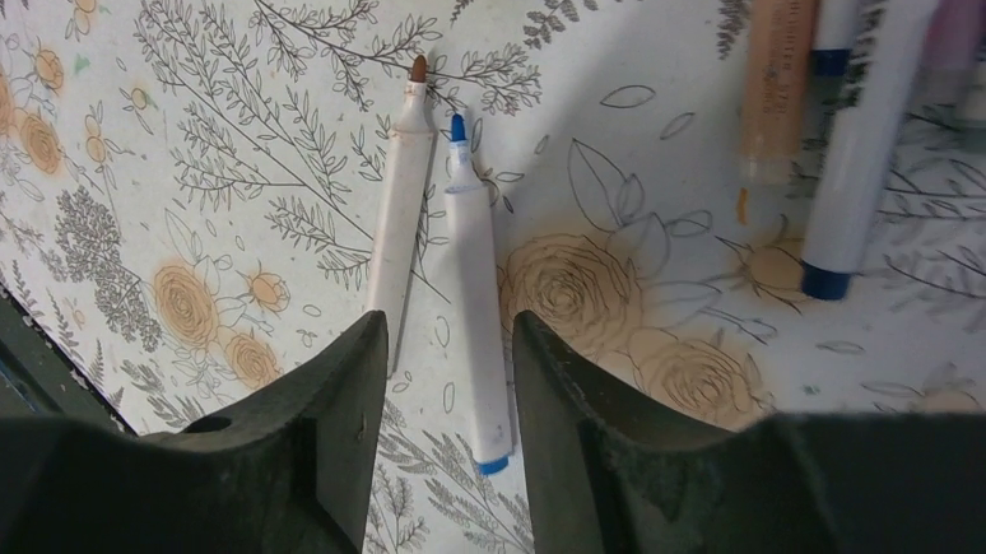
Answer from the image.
closer to TCP (the blue cap at pixel column 826, row 285/the white pen barrel at pixel column 478, row 336): white pen barrel
the brown-tipped pen at pixel column 417, row 77 lateral displacement from the fingertips (cm; positive means right): -0.8
jaw tips to the brown-tipped pen at pixel column 417, row 77 forward along the approach axis (cm): 5.1
